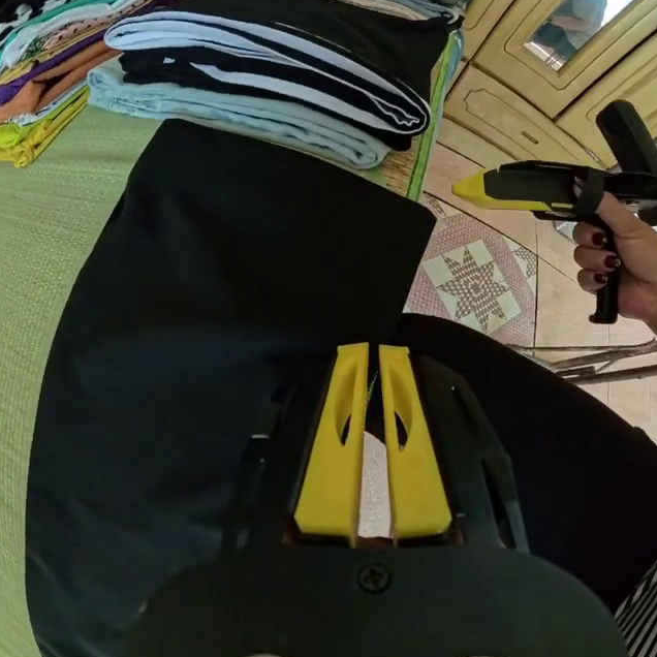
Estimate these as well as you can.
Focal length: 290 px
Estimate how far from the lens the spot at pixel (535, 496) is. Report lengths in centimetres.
15.5 centimetres.
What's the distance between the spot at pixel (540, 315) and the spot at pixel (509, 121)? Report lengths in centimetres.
78.5 centimetres.
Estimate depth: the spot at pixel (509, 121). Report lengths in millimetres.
822 millimetres.
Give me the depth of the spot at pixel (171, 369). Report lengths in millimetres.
207 millimetres.
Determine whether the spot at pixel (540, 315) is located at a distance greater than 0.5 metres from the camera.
Yes.
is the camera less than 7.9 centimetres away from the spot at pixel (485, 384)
No.
